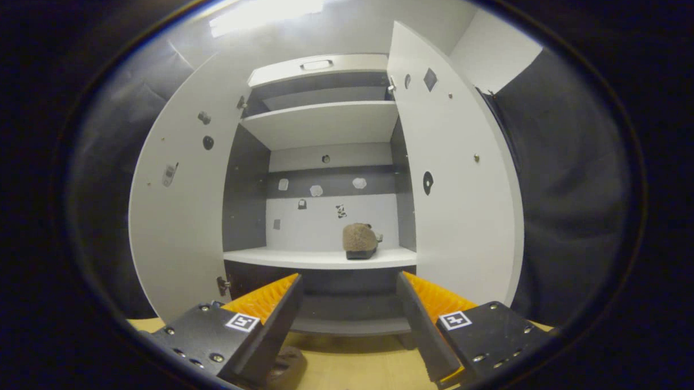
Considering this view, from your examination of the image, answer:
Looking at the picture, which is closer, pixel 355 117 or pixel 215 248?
pixel 215 248

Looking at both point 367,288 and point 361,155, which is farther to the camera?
point 361,155

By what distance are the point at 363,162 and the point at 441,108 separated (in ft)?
1.617

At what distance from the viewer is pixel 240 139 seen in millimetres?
482

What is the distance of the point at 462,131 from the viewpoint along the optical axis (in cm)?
16.2

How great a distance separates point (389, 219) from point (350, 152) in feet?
1.074

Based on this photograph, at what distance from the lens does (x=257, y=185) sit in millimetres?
610

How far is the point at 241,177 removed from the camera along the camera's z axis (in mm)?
504

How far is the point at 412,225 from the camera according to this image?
44.8cm

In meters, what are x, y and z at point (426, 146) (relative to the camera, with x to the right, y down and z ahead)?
(0.131, -0.093, 0.275)

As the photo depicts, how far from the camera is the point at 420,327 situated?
0.070 metres

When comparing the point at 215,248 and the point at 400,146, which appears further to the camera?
the point at 400,146

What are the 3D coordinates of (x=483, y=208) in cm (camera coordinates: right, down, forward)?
(12.9, 1.4, 13.8)

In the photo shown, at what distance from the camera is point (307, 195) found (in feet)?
2.215

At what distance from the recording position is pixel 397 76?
1.200 ft

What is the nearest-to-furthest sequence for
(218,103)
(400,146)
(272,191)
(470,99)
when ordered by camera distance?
(470,99), (218,103), (400,146), (272,191)

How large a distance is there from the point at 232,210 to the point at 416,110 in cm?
53.8

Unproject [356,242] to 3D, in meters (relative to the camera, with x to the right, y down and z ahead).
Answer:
(0.020, 0.112, 0.371)

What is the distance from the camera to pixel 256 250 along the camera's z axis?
0.505m

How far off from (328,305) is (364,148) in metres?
0.646

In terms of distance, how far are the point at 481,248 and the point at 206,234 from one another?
1.634ft

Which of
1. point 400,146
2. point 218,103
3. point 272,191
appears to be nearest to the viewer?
point 218,103

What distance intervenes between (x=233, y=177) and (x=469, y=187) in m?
0.553
